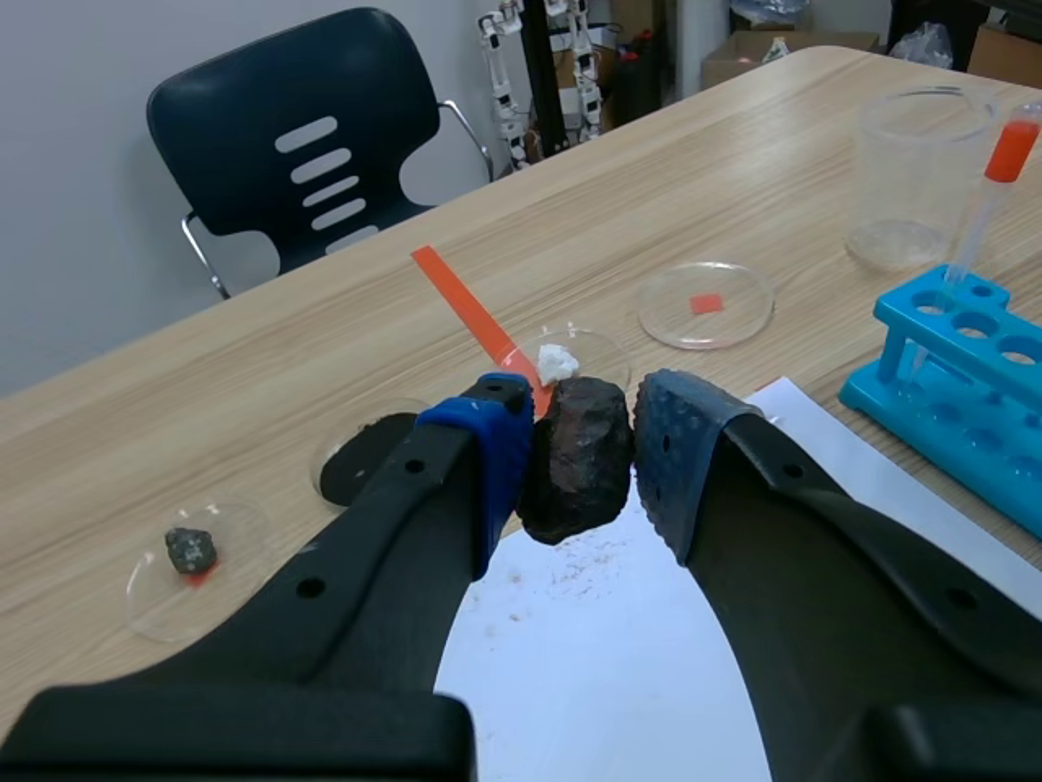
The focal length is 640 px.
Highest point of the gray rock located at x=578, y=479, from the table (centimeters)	18.7
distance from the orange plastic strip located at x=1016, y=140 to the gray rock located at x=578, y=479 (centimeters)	23.9
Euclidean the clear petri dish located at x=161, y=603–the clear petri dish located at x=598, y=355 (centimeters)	30.1
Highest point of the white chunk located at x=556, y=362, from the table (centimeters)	1.6
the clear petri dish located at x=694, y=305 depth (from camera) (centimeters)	44.5
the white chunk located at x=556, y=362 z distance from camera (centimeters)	41.2
